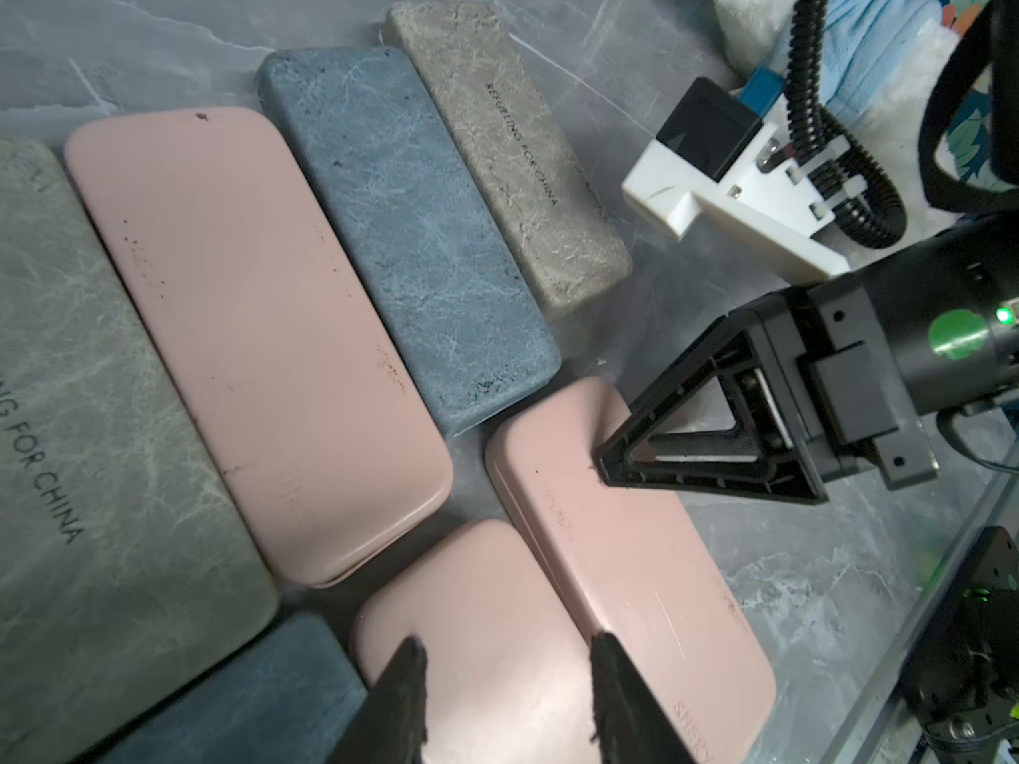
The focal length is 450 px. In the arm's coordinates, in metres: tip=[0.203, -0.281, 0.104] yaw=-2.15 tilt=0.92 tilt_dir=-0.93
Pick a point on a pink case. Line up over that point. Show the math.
Pink case: at (281, 359)
Spot straight below the gripper: (444, 629)
Offset right in the picture ≈ -0.062 m
Offset up in the picture ≈ 0.080 m
Picture right, in the arm's axes = (cos(yaw), sin(yaw)) = (cos(-2.15), sin(-2.15)) = (-0.547, -0.837)
Picture up, in the arm's axes = (-sin(yaw), cos(yaw)) = (0.837, -0.547)
Move = offset right × picture right + offset up × picture up = -0.062 × (-0.547, -0.837) + 0.080 × (0.837, -0.547) = (0.101, 0.008) m
Target = tip + move = (0.203, -0.281) + (0.101, 0.008) = (0.304, -0.273) m
Length of the move = √(0.101² + 0.008²) = 0.101 m
Lined up before the move (within 0.02 m)? 0.101 ≥ 0.02, so no
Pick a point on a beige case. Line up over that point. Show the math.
Beige case: at (508, 657)
Spot straight below the gripper: (444, 629)
Offset right in the picture ≈ 0.024 m
Offset up in the picture ≈ -0.009 m
Picture right, in the arm's axes = (cos(yaw), sin(yaw)) = (cos(-2.15), sin(-2.15)) = (-0.547, -0.837)
Picture up, in the arm's axes = (-sin(yaw), cos(yaw)) = (0.837, -0.547)
Move = offset right × picture right + offset up × picture up = 0.024 × (-0.547, -0.837) + (-0.009) × (0.837, -0.547) = (-0.021, -0.015) m
Target = tip + move = (0.203, -0.281) + (-0.021, -0.015) = (0.182, -0.296) m
Length of the move = √((-0.021)² + (-0.015)²) = 0.026 m
Lined up before the move (within 0.02 m)? 0.026 ≥ 0.02, so no
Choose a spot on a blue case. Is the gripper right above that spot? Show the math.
Blue case: at (348, 104)
Spot straight below the gripper: (444, 629)
Offset right in the picture ≈ -0.056 m
Offset up in the picture ≈ 0.188 m
Picture right, in the arm's axes = (cos(yaw), sin(yaw)) = (cos(-2.15), sin(-2.15)) = (-0.547, -0.837)
Picture up, in the arm's axes = (-sin(yaw), cos(yaw)) = (0.837, -0.547)
Move = offset right × picture right + offset up × picture up = -0.056 × (-0.547, -0.837) + 0.188 × (0.837, -0.547) = (0.188, -0.056) m
Target = tip + move = (0.203, -0.281) + (0.188, -0.056) = (0.391, -0.337) m
Length of the move = √(0.188² + (-0.056)²) = 0.196 m
Lined up (within 0.02 m)? 0.196 ≥ 0.02, so no
